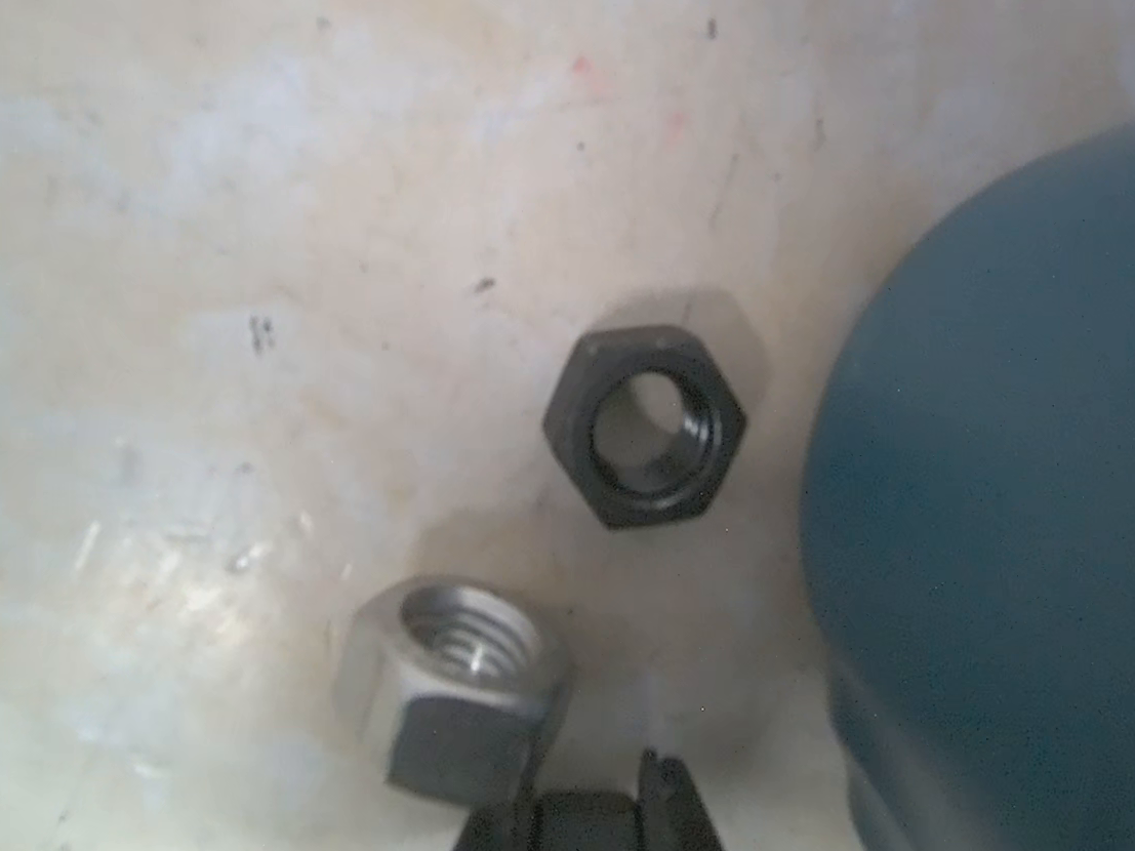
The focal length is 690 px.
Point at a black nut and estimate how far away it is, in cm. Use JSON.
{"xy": [645, 468], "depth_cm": 8.8}
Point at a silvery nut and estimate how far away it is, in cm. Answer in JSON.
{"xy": [453, 673], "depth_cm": 7.5}
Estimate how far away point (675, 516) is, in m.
0.08
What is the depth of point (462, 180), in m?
0.08
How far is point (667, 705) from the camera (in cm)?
9.9
